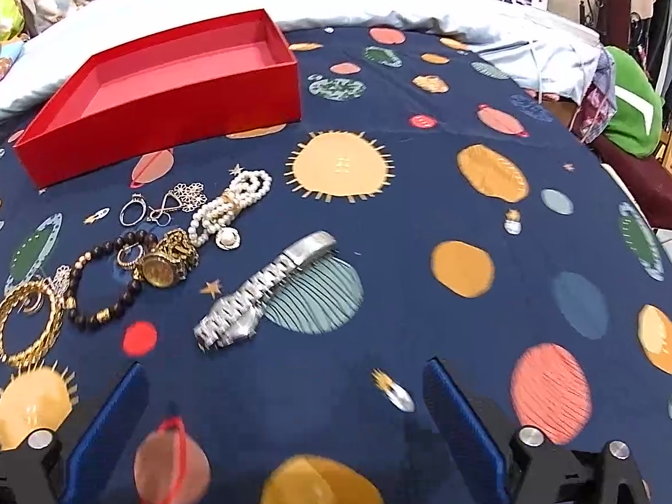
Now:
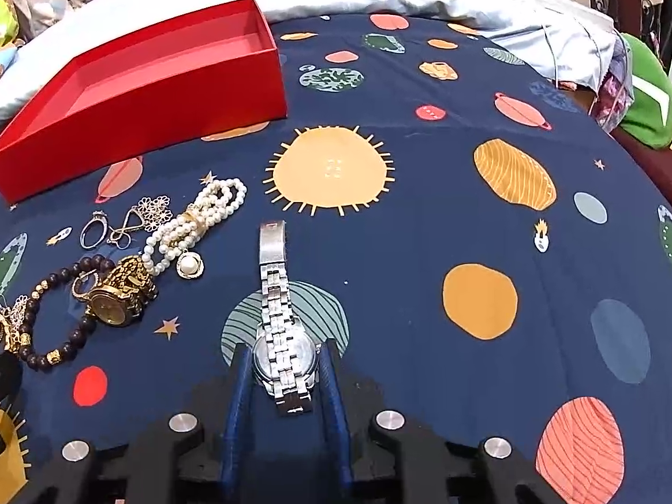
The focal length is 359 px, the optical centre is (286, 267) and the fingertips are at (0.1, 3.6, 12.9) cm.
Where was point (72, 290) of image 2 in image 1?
[116, 259]
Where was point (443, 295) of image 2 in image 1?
[432, 263]
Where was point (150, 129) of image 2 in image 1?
[178, 126]
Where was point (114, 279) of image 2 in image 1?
[162, 248]
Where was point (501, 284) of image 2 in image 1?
[480, 256]
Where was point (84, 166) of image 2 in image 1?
[115, 156]
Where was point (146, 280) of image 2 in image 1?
[192, 249]
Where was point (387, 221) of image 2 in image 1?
[389, 209]
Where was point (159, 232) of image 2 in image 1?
[203, 210]
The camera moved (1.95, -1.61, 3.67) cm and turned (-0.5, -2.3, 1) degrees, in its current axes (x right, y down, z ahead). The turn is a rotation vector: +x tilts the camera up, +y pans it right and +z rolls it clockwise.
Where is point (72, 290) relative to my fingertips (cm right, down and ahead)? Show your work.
Same point in image 1: (116, 259)
Lens distortion: too large to triangulate
Depth by eye ≈ 16.3 cm
Right of the camera ≈ -11.2 cm
Down from the camera ≈ 1.2 cm
Offset = (right, down, depth) - fingertips = (-11.2, 1.2, 16.3) - (0.1, 3.6, 12.9) = (-11.3, -2.4, 3.4) cm
Would closing now pinch that exact spot? no
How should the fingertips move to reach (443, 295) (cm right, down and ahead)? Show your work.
Same point in image 1: (432, 263)
Lens distortion: too large to triangulate
Depth by eye ≈ 13.5 cm
Right of the camera ≈ 6.4 cm
Down from the camera ≈ 1.1 cm
Offset = (right, down, depth) - fingertips = (6.4, 1.1, 13.5) - (0.1, 3.6, 12.9) = (6.3, -2.5, 0.6) cm
Would closing now pinch that exact spot? no
